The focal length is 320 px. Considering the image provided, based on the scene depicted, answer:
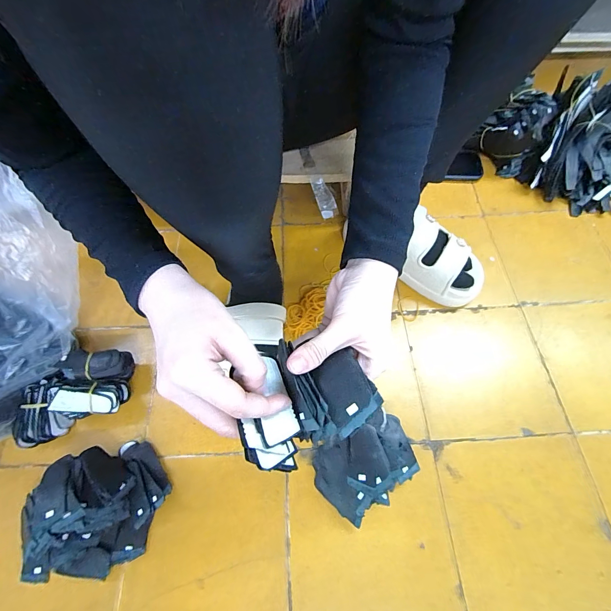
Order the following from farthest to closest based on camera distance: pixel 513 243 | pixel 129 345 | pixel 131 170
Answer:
pixel 513 243, pixel 129 345, pixel 131 170

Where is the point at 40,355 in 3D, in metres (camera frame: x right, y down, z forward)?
(-0.376, 0.071, 0.455)

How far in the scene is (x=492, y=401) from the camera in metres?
0.468

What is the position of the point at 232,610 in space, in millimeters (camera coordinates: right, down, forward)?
(-84, 350, 367)

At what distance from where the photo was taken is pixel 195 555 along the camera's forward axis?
15.35 inches

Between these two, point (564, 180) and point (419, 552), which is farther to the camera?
point (564, 180)

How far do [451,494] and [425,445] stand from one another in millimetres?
64

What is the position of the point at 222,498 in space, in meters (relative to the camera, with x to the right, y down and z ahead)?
(-0.110, 0.255, 0.423)

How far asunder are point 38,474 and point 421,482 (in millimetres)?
518

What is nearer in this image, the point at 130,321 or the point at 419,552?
the point at 419,552

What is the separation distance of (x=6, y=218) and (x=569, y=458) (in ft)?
2.602

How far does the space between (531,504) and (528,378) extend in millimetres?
168

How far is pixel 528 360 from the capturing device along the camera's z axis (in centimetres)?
49.4

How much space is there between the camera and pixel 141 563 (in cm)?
39.0

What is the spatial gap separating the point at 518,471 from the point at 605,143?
624 mm

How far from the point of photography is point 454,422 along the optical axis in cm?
45.4

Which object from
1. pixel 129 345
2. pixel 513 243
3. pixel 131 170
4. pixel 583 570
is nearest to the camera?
pixel 131 170

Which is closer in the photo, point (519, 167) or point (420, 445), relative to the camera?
point (420, 445)

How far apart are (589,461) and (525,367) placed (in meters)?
0.137

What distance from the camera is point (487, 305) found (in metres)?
0.538

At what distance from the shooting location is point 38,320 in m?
0.454

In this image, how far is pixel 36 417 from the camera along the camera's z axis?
43.6 cm

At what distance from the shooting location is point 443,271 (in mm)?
506
